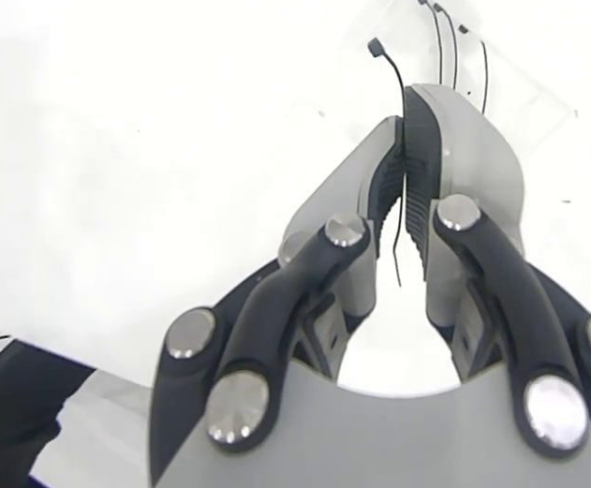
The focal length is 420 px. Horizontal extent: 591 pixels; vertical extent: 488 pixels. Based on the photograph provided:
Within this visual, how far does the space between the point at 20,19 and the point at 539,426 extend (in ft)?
1.03

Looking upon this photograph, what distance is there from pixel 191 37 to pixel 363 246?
0.19 meters

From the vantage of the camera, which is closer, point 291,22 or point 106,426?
point 291,22

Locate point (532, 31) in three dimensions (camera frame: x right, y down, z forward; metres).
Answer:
(0.105, -0.092, 0.153)

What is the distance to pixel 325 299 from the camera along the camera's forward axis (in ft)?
0.29

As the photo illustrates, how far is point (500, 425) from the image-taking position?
0.06 metres

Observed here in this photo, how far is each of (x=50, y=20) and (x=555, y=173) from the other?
0.29m

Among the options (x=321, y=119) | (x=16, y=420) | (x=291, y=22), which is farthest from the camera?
(x=16, y=420)

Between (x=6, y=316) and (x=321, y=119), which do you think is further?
(x=6, y=316)

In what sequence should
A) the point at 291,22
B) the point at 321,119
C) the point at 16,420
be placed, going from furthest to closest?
the point at 16,420, the point at 321,119, the point at 291,22

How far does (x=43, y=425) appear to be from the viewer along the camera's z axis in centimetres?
80.2

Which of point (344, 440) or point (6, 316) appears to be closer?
point (344, 440)

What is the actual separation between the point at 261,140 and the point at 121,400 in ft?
5.00

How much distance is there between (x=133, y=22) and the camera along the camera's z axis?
0.23 meters

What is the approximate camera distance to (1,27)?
26.4cm

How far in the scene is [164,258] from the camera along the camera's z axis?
309mm

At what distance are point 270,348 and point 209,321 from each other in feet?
0.05

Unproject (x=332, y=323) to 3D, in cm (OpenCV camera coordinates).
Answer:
(0.8, 1.5, 9.2)

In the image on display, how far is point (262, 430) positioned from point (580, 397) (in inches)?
1.68

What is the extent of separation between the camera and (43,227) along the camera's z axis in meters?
0.33

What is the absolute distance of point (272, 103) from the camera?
22.3 cm

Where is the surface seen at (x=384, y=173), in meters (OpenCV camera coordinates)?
(0.022, -0.017, 0.104)

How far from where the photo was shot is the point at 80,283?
0.35 m
